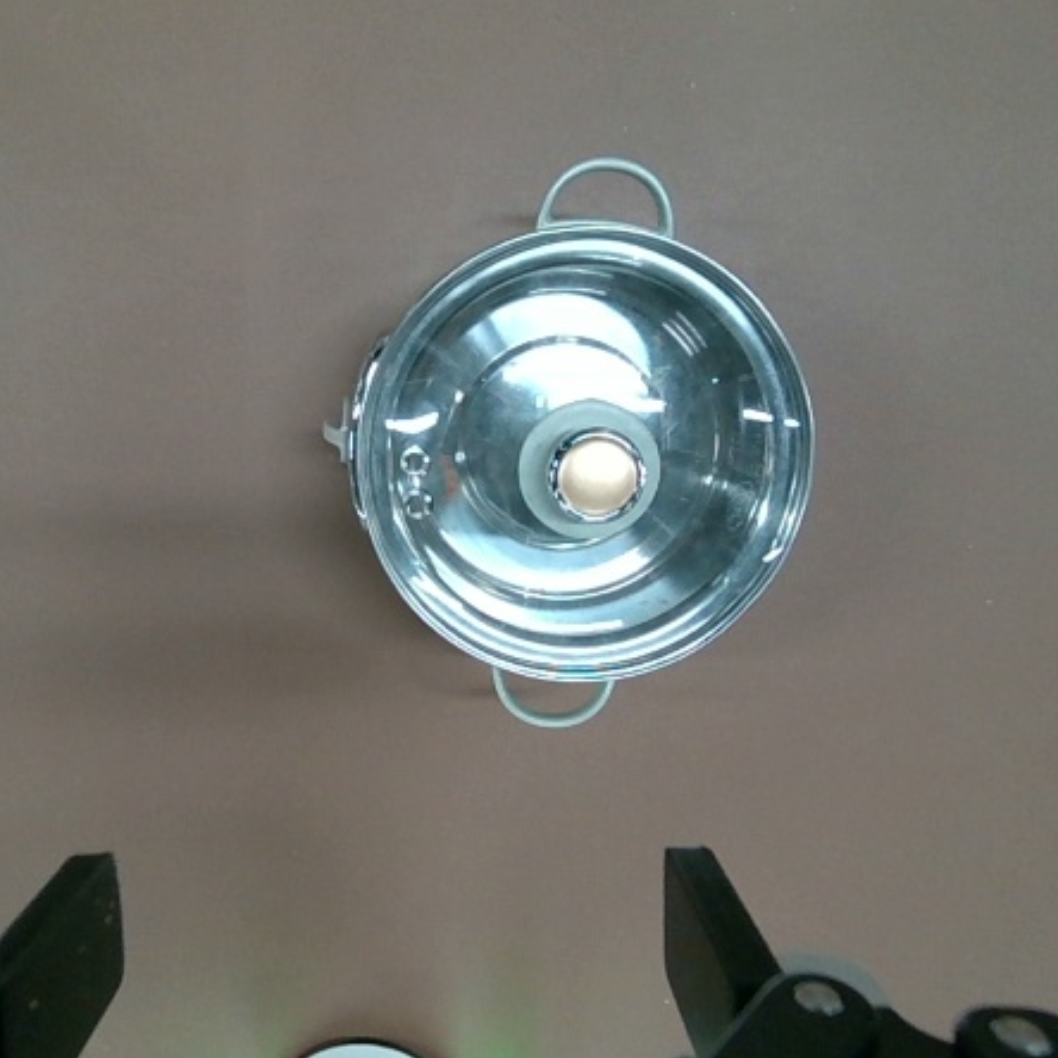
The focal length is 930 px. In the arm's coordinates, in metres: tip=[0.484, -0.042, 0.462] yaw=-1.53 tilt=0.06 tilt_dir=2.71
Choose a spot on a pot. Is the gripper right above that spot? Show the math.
Pot: pixel (587, 475)
Going straight down, the gripper lands at: (444, 531)
Offset right in the picture ≈ 0.069 m
Offset up in the picture ≈ 0.038 m
Picture right, in the arm's axes = (cos(yaw), sin(yaw)) = (cos(-1.53), sin(-1.53)) = (0.041, -0.999)
Picture up, in the arm's axes = (-sin(yaw), cos(yaw)) = (0.999, 0.041)
Move = offset right × picture right + offset up × picture up = 0.069 × (0.041, -0.999) + 0.038 × (0.999, 0.041) = (0.041, -0.067) m
Target = tip + move = (0.484, -0.042) + (0.041, -0.067) = (0.525, -0.109) m
Distance to move = √(0.041² + (-0.067)²) = 0.079 m
Lined up (within 0.02 m)? 0.079 ≥ 0.02, so no
